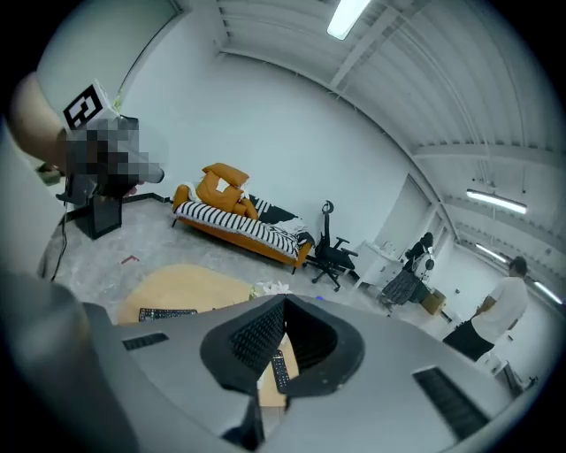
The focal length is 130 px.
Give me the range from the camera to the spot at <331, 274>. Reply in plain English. It's roughly 1.93 meters from the lens.
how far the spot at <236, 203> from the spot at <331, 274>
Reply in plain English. 1.72 meters
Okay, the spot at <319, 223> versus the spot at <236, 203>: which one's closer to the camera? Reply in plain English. Looks like the spot at <236, 203>.
